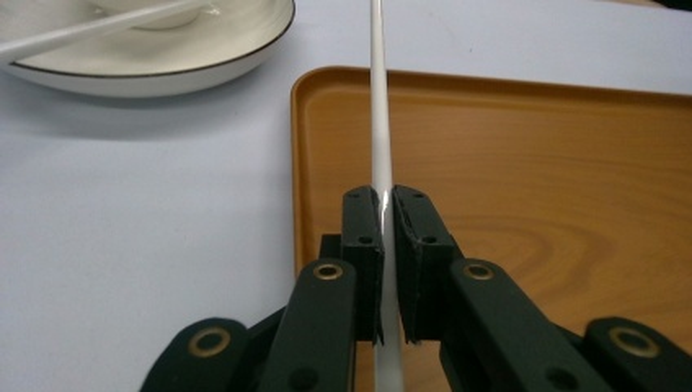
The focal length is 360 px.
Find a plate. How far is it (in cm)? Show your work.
Pixel: (137, 62)
Edge pixels: (62, 89), (291, 21)
Size in pixels = sqrt((291 - 62)^2 + (89 - 21)^2) = 239 px
Actual size ≈ 12.3 cm
Distance from the camera = focal length * actual size / size in pixels = 360 * 12.3 / 239 = 18.5 cm
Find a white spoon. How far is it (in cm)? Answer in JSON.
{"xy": [61, 36], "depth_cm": 19.1}
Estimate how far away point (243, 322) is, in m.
0.127
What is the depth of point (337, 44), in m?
0.263
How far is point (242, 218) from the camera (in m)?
0.155
